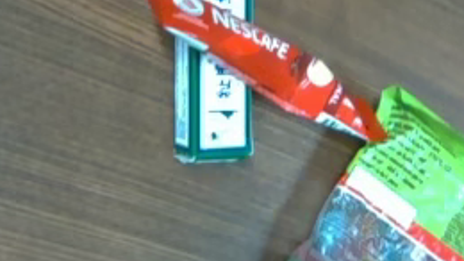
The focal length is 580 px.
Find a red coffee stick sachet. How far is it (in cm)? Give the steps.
Pixel: (277, 68)
Opposite edges: (250, 84), (276, 37)
Apparent size = √((276 − 250)² + (84 − 37)²) = 54 px
Real size ≈ 2.6 cm
Distance from the camera = focal length × real size / apparent size = 580 × 2.6 / 54 = 27.9 cm
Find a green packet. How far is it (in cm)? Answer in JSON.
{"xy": [463, 185], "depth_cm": 32.1}
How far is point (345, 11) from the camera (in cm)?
33.2
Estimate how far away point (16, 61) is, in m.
0.27
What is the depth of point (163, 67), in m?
0.29
